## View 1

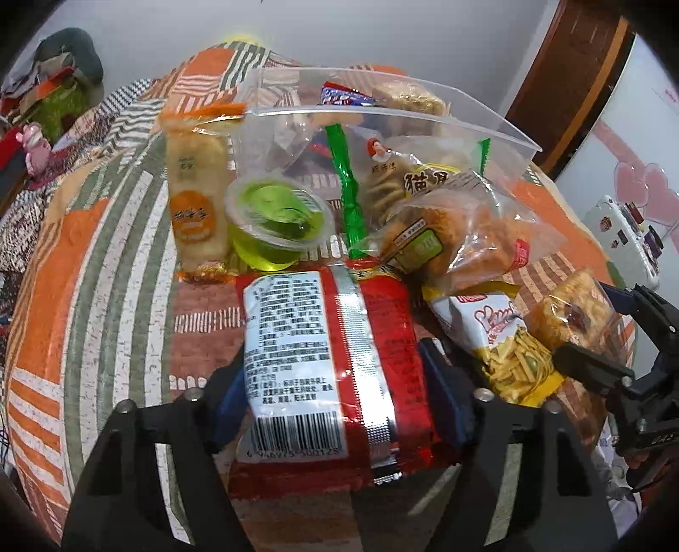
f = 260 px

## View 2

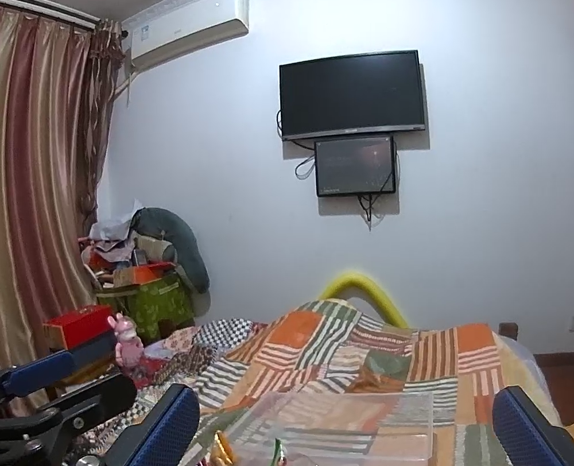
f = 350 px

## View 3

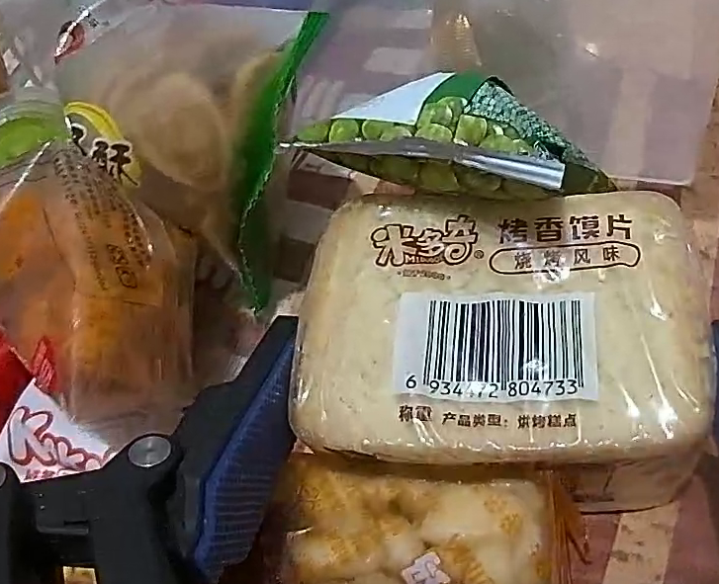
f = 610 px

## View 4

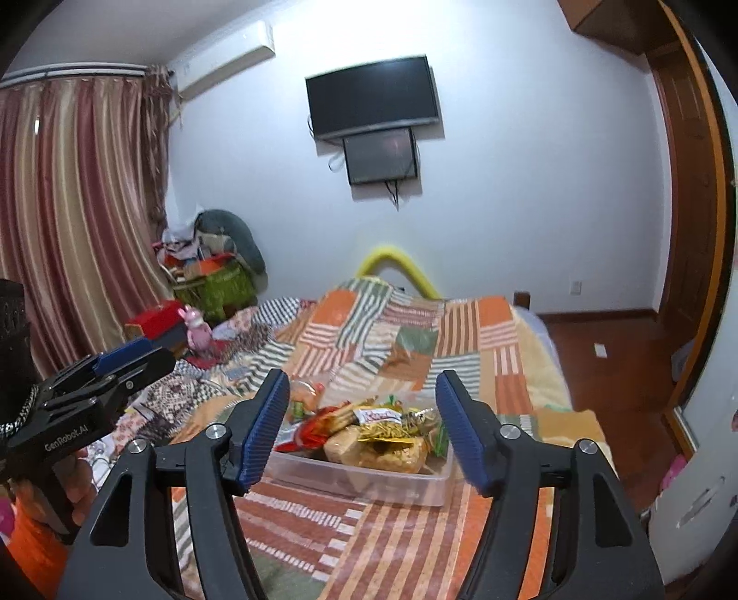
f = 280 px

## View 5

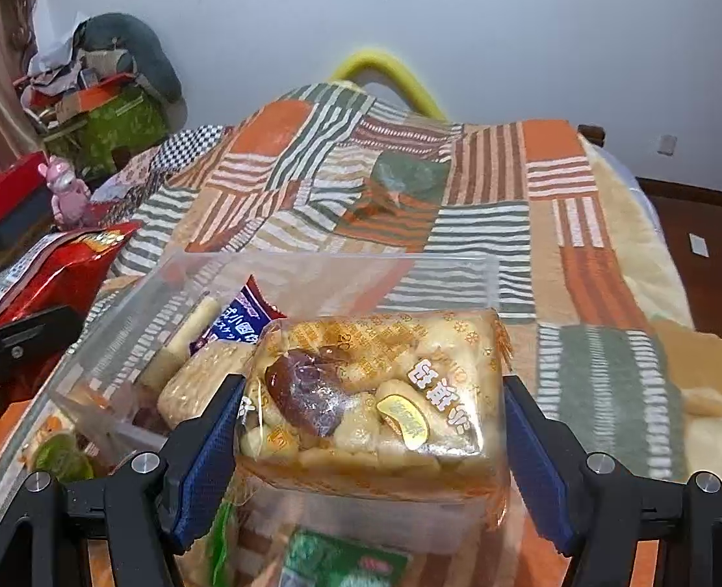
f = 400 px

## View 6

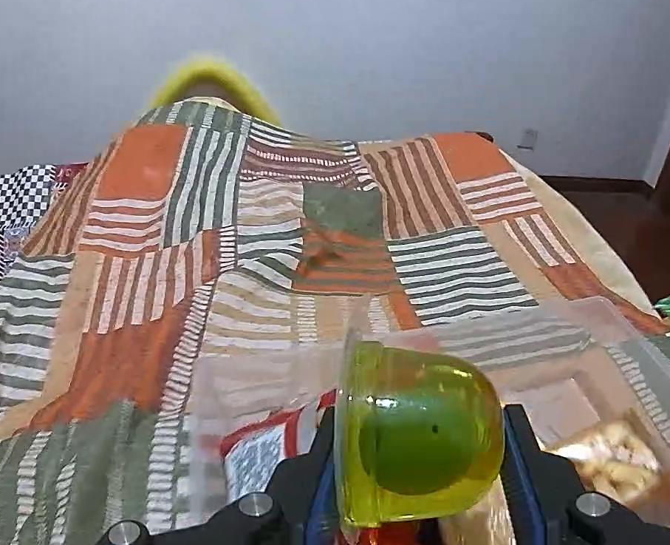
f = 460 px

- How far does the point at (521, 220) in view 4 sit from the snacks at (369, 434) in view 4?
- roughly 156.7 cm
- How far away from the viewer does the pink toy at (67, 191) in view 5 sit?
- roughly 86.0 cm
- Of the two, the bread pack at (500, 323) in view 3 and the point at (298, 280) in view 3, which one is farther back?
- the point at (298, 280) in view 3
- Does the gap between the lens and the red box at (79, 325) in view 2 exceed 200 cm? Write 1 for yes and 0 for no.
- 0
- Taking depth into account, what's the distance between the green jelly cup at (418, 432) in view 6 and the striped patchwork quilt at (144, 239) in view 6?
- roughly 51.6 cm
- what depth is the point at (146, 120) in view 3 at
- roughly 12.6 cm
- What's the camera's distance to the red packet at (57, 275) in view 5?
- roughly 14.2 cm
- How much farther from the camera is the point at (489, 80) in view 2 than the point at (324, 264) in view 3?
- 135.6 cm
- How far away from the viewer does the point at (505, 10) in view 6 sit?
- roughly 135.1 cm
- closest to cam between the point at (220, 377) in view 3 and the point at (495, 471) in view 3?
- the point at (495, 471) in view 3
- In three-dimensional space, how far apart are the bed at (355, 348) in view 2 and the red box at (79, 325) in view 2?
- roughly 97.6 cm
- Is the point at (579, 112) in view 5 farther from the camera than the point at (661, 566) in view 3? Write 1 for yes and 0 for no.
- 1
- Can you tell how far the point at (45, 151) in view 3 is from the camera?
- roughly 11.7 cm
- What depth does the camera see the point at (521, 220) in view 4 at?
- roughly 140.8 cm
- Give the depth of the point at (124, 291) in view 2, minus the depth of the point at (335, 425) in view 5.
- 162.5 cm
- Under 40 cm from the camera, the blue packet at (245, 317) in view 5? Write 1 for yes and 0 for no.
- 1
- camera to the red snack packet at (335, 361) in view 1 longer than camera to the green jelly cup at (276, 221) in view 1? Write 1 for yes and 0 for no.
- 0
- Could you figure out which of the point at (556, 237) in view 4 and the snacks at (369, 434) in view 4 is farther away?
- the point at (556, 237) in view 4
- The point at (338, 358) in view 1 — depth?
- roughly 8.5 cm
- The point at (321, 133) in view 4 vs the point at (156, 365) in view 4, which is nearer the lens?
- the point at (156, 365) in view 4
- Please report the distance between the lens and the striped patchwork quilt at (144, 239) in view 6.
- roughly 53.4 cm
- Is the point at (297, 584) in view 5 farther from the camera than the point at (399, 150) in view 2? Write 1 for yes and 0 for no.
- 0
